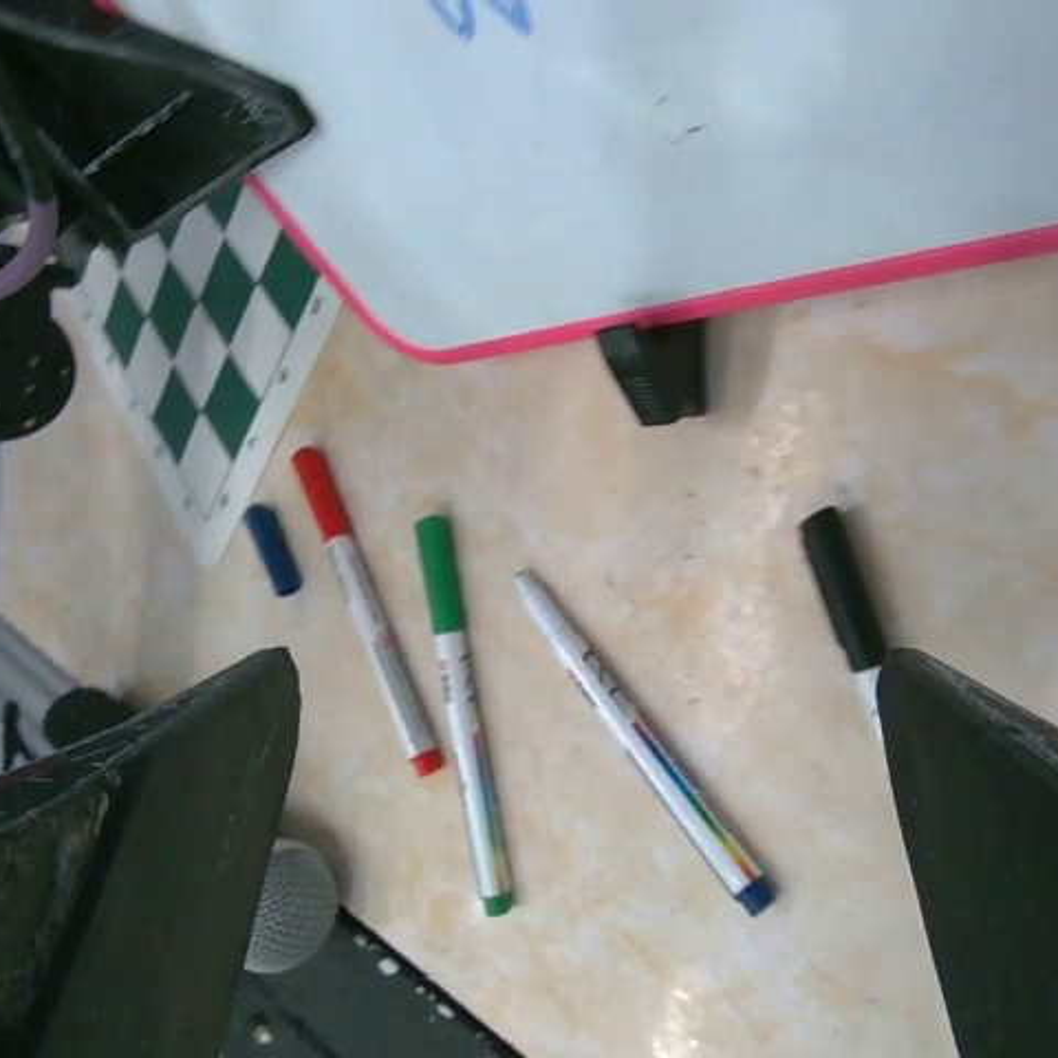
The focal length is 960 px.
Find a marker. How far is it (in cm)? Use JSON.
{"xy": [717, 847], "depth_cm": 27.1}
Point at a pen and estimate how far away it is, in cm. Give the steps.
Position in the image: (433, 530)
Opposite edges: (430, 516), (499, 916)
Span in the image = √((499 − 430)² + (916 − 516)²) = 406 px
Actual span ≈ 14.1 cm
Distance from the camera = focal length × actual span / span in the image = 960 × 14.1 / 406 = 33.3 cm
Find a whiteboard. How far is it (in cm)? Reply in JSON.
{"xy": [580, 164], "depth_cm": 22.4}
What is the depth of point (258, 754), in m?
0.127
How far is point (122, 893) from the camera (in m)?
0.093
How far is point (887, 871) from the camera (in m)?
0.244
